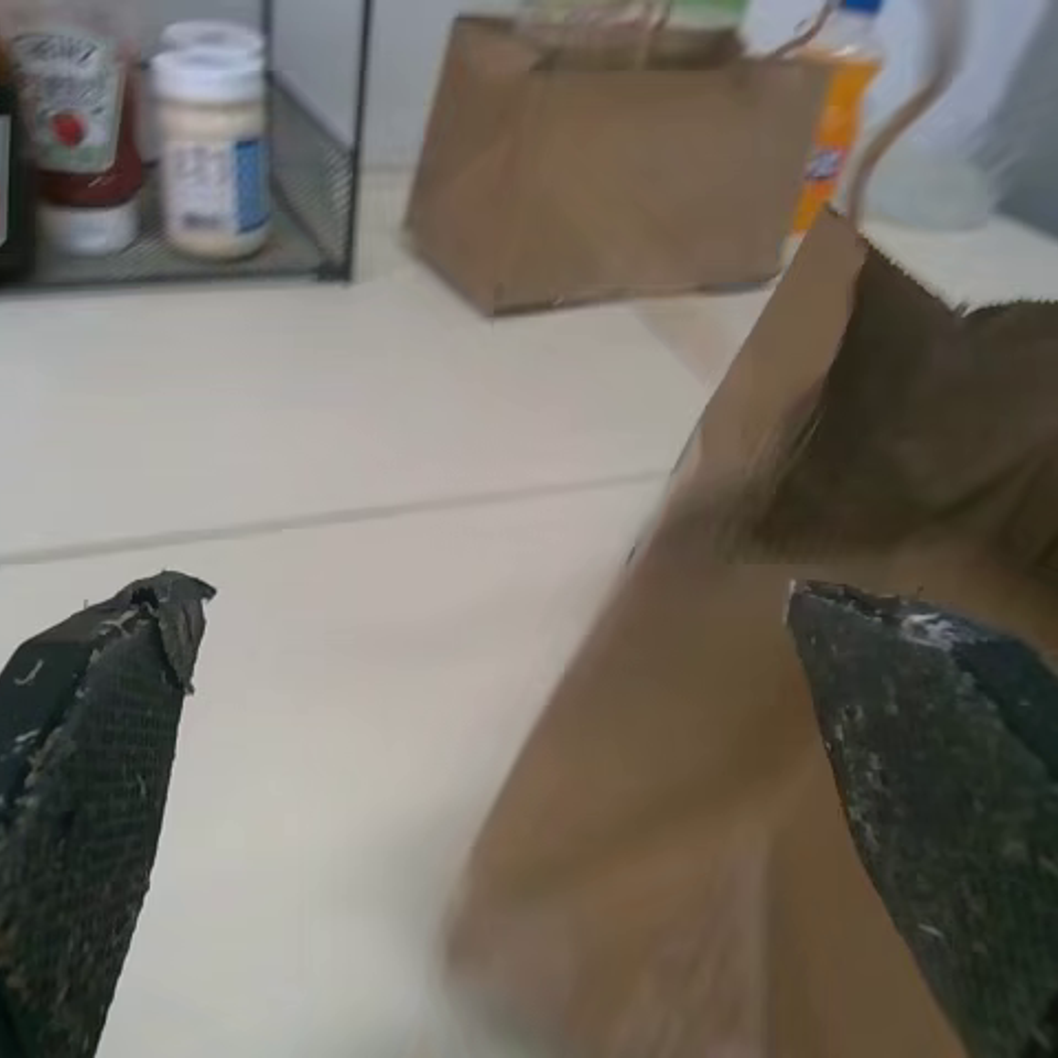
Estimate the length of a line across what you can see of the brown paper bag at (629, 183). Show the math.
Real size ≈ 22.9 cm
Edges: (421, 156), (795, 206)
Size in pixels = sqrt((795 - 421)^2 + (206 - 156)^2) = 377 px
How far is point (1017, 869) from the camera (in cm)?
6.6
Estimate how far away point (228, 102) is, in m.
0.446
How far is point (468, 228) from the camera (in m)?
0.478
